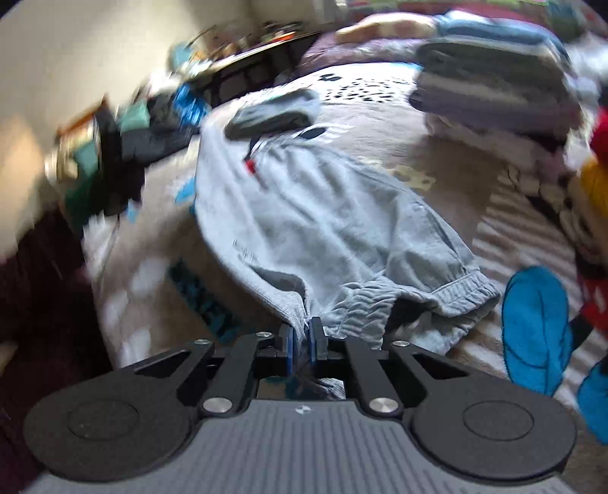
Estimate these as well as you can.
> What depth does the camera see the spot at pixel column 468, row 243 at? Roughly is fine. Reply in plain English.
Looking through the camera, the spot at pixel column 468, row 243 is about 26 centimetres away.
> Can you tell me which is farther away, the spot at pixel column 491, row 144 or the spot at pixel column 325, row 26? Reply in plain English.
Looking at the spot at pixel column 491, row 144 and the spot at pixel column 325, row 26, the one further back is the spot at pixel column 325, row 26.
> Pick the nearer of the spot at pixel column 271, row 53 and the spot at pixel column 508, row 189. Reply in plain English.
Of the spot at pixel column 271, row 53 and the spot at pixel column 508, row 189, the lower depth value goes to the spot at pixel column 508, row 189.
> Is the spot at pixel column 333, row 83 or the spot at pixel column 70, row 146 the nearer one? Reply in plain English.
Out of the spot at pixel column 333, row 83 and the spot at pixel column 70, row 146, closest to the camera is the spot at pixel column 333, row 83.
